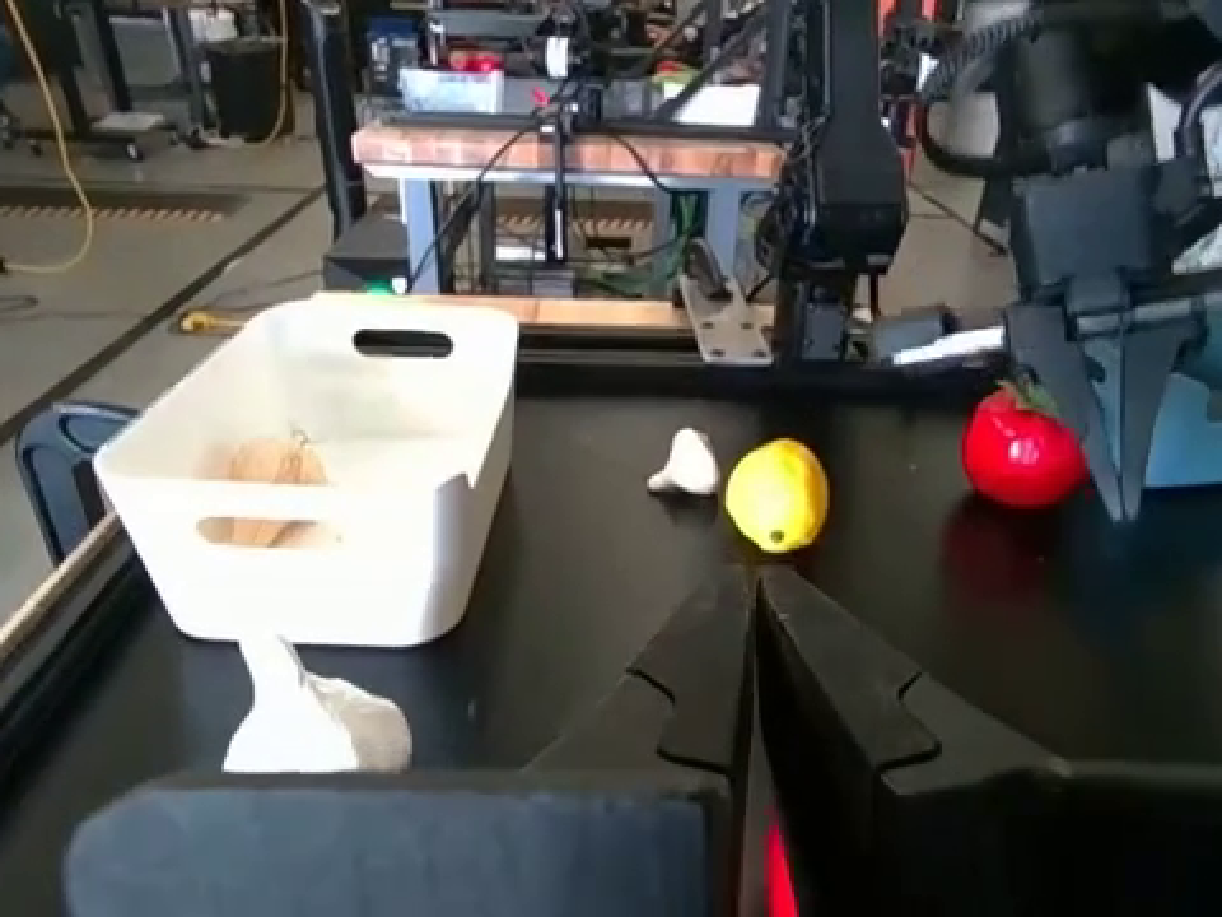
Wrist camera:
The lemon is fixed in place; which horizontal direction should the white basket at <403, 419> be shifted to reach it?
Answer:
right
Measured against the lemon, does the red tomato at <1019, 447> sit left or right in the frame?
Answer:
right
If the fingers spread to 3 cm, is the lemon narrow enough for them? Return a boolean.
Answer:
false
